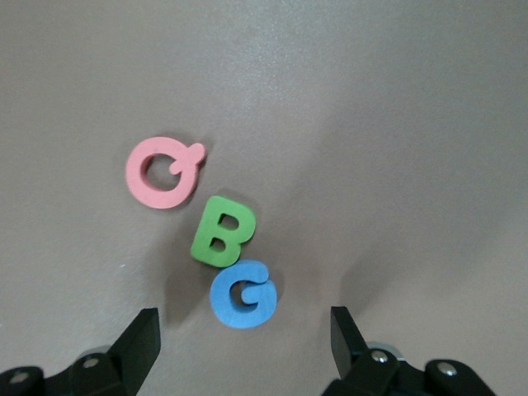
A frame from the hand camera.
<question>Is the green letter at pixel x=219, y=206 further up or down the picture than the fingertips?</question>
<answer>up</answer>
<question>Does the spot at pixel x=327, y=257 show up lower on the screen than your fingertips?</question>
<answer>no</answer>
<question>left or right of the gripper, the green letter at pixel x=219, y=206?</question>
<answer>left</answer>
